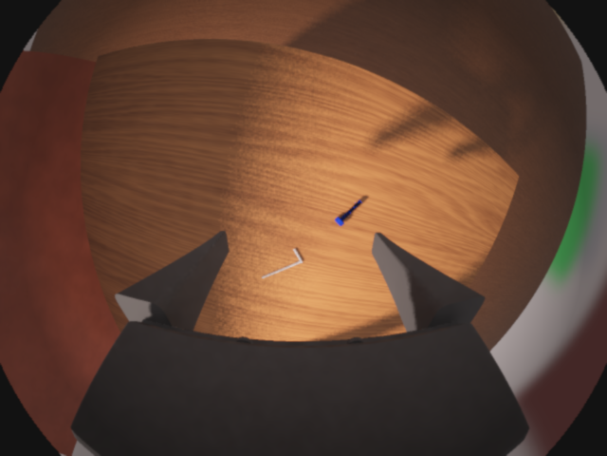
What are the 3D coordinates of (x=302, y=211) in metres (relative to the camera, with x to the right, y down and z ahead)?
(-0.002, -0.019, 0.235)

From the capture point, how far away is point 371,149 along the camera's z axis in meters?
0.209

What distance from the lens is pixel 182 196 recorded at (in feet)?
0.725

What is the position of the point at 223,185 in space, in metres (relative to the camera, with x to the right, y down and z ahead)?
(-0.091, -0.048, 0.219)

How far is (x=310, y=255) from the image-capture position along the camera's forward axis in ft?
0.846

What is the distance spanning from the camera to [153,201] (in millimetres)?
221

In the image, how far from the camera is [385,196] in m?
0.231

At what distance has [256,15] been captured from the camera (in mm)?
694

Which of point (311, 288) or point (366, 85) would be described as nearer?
point (366, 85)

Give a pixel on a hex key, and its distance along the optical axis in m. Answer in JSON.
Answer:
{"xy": [286, 267], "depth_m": 0.261}

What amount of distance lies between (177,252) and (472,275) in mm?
505

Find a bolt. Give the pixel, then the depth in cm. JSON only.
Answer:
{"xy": [347, 214], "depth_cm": 23.0}

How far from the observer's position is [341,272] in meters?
0.270

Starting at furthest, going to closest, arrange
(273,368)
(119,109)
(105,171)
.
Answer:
(105,171) > (119,109) > (273,368)

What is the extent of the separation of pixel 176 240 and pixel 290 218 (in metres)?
0.160

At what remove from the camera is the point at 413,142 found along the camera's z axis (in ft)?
0.675

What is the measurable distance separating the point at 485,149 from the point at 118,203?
1.797 feet

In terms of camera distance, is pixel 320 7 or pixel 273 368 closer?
pixel 273 368

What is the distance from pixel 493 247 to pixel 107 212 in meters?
2.395
